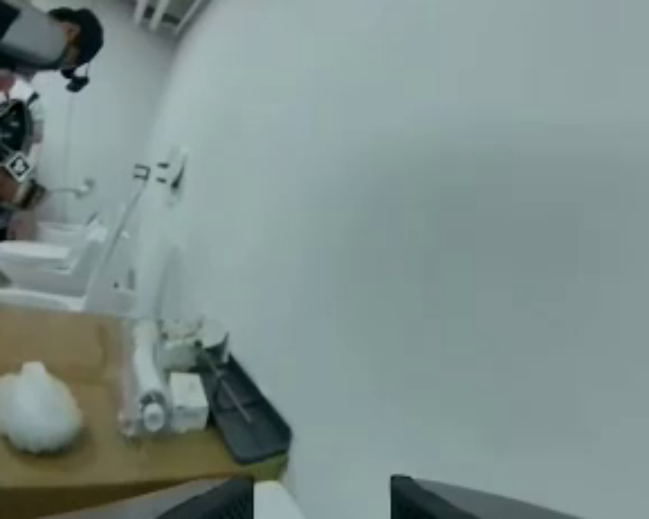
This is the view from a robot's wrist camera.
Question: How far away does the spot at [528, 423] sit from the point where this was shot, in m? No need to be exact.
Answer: 0.26 metres from the camera.

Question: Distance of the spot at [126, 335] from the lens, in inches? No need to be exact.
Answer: Looks like 28 inches.

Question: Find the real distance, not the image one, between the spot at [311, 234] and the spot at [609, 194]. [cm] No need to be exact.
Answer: Straight line: 44 centimetres.

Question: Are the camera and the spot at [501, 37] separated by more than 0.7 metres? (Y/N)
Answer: N

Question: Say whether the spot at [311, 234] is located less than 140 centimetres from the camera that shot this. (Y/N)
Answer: Y

